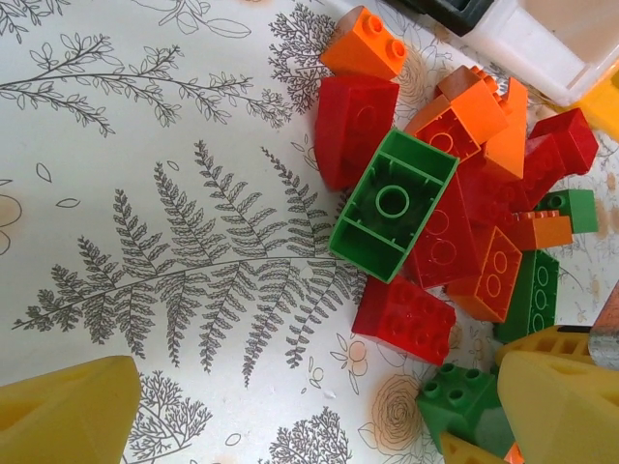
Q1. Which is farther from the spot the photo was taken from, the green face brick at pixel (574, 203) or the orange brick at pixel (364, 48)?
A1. green face brick

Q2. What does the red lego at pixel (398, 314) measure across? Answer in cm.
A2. 3.2

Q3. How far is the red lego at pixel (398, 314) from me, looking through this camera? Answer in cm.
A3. 18.0

